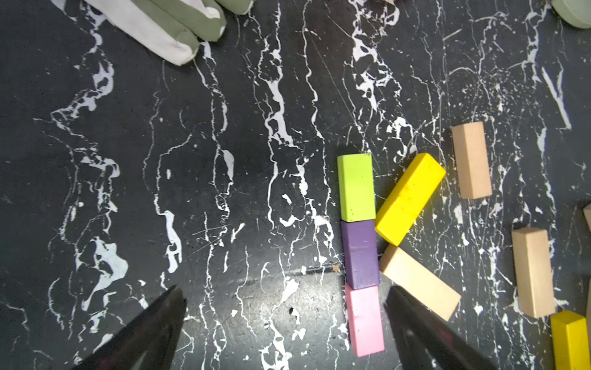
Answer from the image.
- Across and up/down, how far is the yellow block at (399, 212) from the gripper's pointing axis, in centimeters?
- right 11 cm, down 3 cm
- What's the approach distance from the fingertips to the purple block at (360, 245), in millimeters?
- 89 mm
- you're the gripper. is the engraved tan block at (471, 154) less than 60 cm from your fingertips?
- yes
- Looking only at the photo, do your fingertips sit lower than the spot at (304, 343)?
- no
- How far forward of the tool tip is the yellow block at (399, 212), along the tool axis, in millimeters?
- 108 mm
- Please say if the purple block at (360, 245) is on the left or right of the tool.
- right
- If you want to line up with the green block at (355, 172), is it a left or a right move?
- right
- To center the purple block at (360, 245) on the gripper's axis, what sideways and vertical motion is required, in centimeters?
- right 7 cm, down 5 cm
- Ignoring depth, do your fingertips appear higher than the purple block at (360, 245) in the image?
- no
